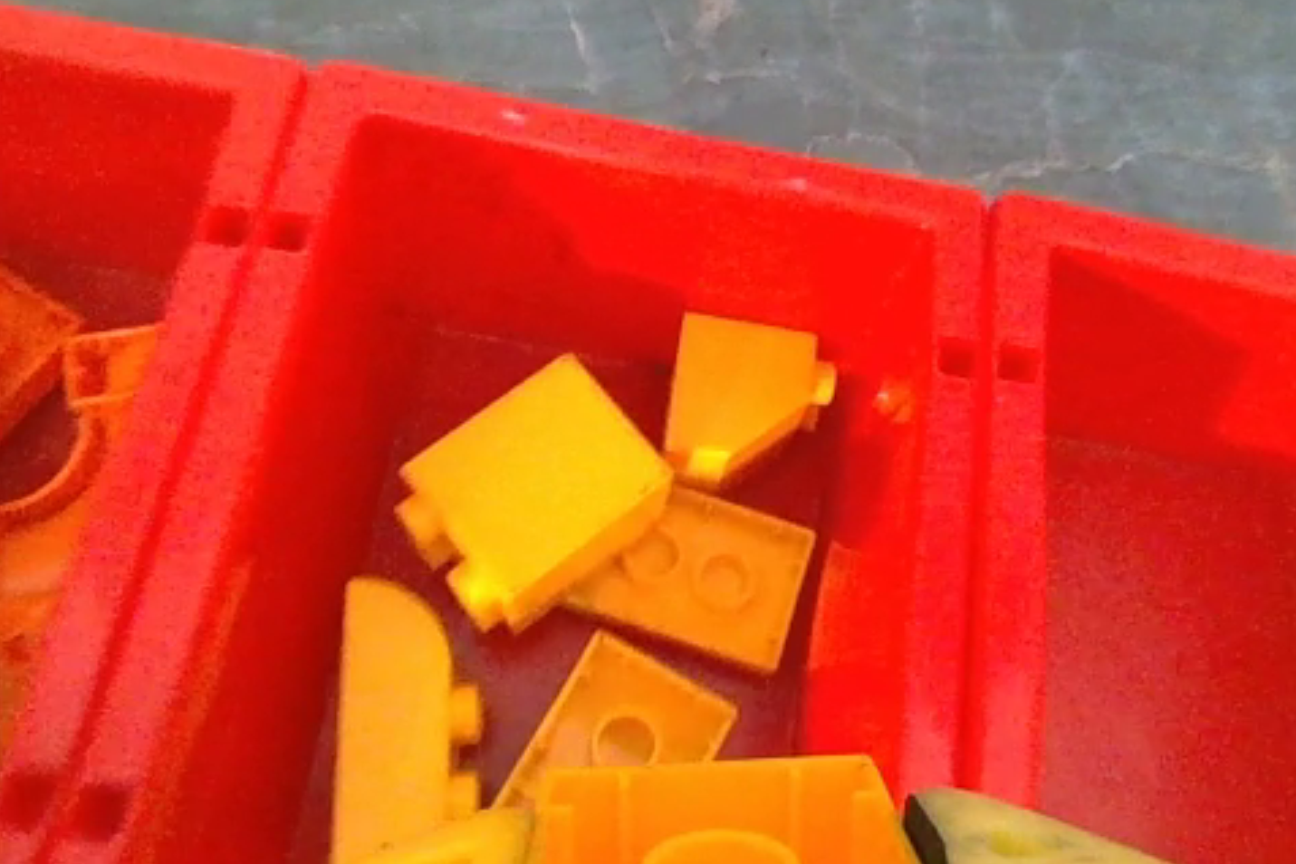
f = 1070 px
Numbering the items starting from the image's left edge, which gets number 1, the yellow lego seen at x=751, y=381 or the small yellow plastic brick seen at x=544, y=482? the small yellow plastic brick
To reach the yellow lego seen at x=751, y=381 starting at the small yellow plastic brick seen at x=544, y=482, which would be the wrong way to move in the image, left or right? left
